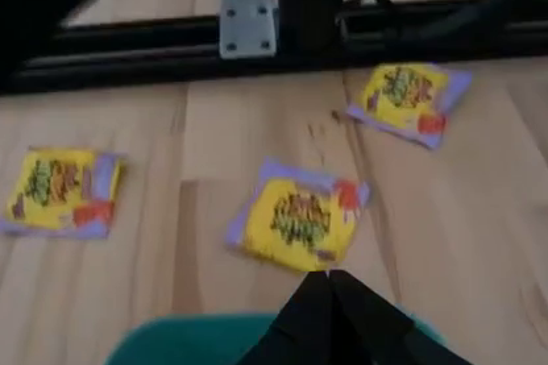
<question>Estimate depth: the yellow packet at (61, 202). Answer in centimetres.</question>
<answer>30.5</answer>
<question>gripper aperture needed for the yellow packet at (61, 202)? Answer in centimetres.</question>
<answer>7.4</answer>
